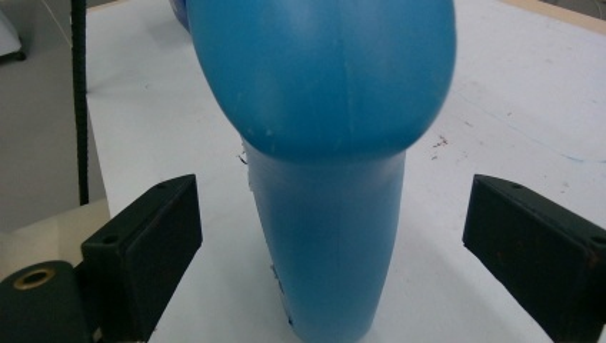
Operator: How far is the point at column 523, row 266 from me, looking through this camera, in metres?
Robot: The camera is 0.078 metres from the point at column 523, row 266.
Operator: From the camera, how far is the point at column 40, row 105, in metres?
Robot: Close to 1.554 metres.
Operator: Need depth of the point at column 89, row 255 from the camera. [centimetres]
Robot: Depth: 6.1 centimetres.
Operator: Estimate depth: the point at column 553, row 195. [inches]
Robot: The camera is 7.6 inches from the point at column 553, row 195.
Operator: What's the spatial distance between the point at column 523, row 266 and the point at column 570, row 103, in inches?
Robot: They're about 9.3 inches apart.
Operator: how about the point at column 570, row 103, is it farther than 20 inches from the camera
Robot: No
